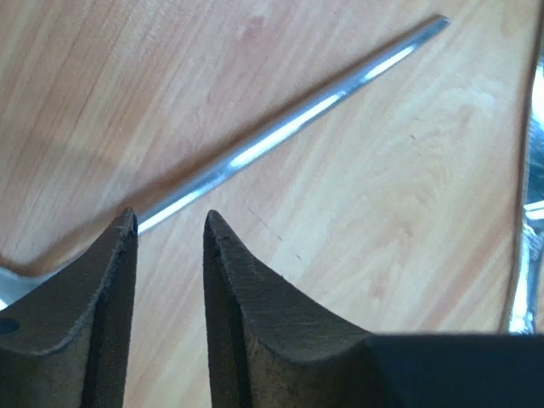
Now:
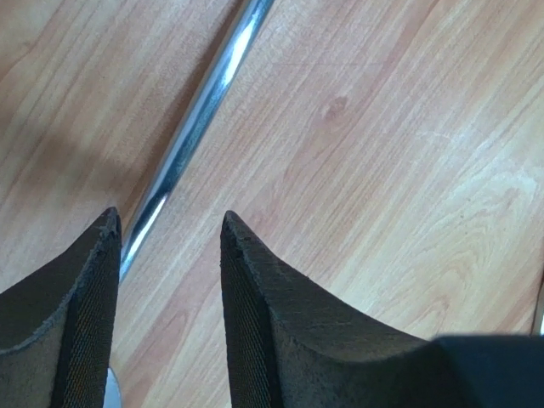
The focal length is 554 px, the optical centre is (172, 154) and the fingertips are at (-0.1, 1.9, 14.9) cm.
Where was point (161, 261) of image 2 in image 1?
[93, 190]
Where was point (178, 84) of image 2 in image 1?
[81, 14]
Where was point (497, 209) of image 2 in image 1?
[453, 128]
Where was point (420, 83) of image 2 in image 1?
out of view
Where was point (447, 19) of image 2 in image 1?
out of view
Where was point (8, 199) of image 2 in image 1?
out of view
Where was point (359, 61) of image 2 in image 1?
out of view
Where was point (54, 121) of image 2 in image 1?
out of view
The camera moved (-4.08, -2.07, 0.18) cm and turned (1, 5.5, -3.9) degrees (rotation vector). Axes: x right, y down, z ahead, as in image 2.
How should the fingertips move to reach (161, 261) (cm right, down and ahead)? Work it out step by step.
Same point in image 1: (93, 190)
Lens distortion: small
Without the rotation = (93, 190) rotated by (-1, -5.5, 3.9) degrees = (35, 193)
Parallax in x = 35 - 161 = -126 px
Pixels from centre = 35 - 172 = -137 px
Depth = (focal length × move right - pixels from centre × move ahead) / parallax = (554 × (-4.08) - (-137) × 0.18) / (-126) = (-2260.32 - (-24.66)) / (-126) = -2235.66 / (-126) = 17.7 cm
Right of the camera = (x - centre x) × depth / focal length = (161 - 172) × 17.7 / 554 = -0.4 cm
Down from the camera = (y - centre y) × depth / focal length = (261 - 154) × 17.7 / 554 = 3.4 cm
Offset = (right, down, depth) - fingertips = (-0.4, 3.4, 17.7) - (-0.1, 1.9, 14.9) = (-0.3, 1.5, 2.8) cm
Between the fingers? no
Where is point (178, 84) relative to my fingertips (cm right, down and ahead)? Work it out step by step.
Same point in image 1: (81, 14)
Lens distortion: small
Without the rotation = (81, 14) rotated by (-1, -5.5, 3.9) degrees = (36, 14)
Parallax in x = 36 - 178 = -142 px
Pixels from centre = 36 - 172 = -136 px
Depth = (focal length × move right - pixels from centre × move ahead) / parallax = (554 × (-4.08) - (-136) × 0.18) / (-142) = (-2260.32 - (-24.48)) / (-142) = -2235.84 / (-142) = 15.7 cm
Right of the camera = (x - centre x) × depth / focal length = (178 - 172) × 15.7 / 554 = 0.2 cm
Down from the camera = (y - centre y) × depth / focal length = (84 - 154) × 15.7 / 554 = -2.0 cm
Offset = (right, down, depth) - fingertips = (0.2, -2.0, 15.7) - (-0.1, 1.9, 14.9) = (0.3, -3.9, 0.8) cm
Between the fingers? no
